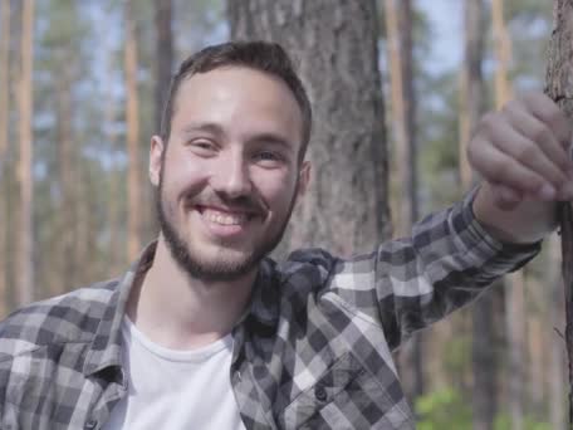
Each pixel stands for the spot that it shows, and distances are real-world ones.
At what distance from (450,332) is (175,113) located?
24.1 m

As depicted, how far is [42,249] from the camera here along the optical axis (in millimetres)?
30303

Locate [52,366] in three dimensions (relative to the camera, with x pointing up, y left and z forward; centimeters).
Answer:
(-32, 49, 170)

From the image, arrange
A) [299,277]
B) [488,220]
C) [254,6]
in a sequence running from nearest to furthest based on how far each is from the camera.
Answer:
[488,220]
[299,277]
[254,6]

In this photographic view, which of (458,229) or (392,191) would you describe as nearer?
(458,229)

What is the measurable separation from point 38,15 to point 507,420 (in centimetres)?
1445

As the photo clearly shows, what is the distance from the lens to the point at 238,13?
344 cm

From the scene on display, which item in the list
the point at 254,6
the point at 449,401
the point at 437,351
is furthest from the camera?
the point at 437,351

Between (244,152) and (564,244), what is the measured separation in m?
0.65

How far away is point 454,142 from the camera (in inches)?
673

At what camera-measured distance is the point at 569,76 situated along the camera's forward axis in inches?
60.4

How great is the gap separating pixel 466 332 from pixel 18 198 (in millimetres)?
12728

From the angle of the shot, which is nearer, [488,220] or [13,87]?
[488,220]

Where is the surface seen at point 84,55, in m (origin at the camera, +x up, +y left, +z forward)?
(5.21, 6.61, 26.43)

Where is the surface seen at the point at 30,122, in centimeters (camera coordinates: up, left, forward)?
(208, 576, 1816)

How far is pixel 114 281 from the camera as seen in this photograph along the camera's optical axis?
1.90 m

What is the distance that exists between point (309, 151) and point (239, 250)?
1.76m

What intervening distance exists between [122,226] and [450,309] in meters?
29.3

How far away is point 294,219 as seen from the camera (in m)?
3.28

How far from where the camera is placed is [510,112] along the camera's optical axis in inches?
53.1

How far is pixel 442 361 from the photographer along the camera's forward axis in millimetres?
21158

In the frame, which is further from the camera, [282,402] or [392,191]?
[392,191]

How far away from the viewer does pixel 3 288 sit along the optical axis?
21.9 m
